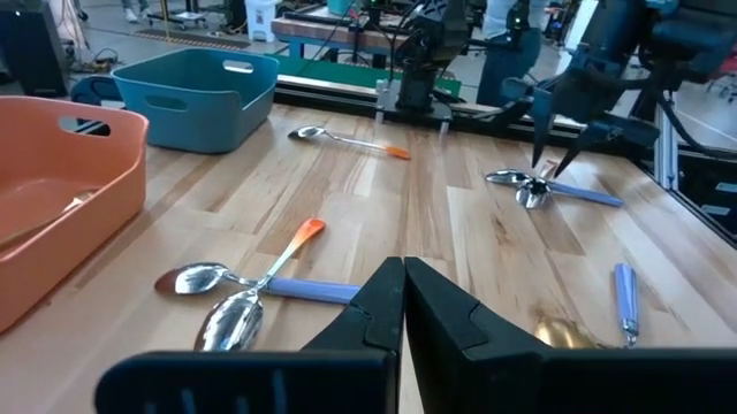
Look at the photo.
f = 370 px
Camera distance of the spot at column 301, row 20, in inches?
Roughly 64.0 inches from the viewpoint.

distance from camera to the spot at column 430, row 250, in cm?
Close to 33.9 centimeters.

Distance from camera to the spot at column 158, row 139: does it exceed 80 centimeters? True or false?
False.

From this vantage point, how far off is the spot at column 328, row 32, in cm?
Estimated at 154.6 centimeters.

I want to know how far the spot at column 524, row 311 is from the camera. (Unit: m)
0.288 meters from the camera.

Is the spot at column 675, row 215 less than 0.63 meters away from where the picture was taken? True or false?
True.

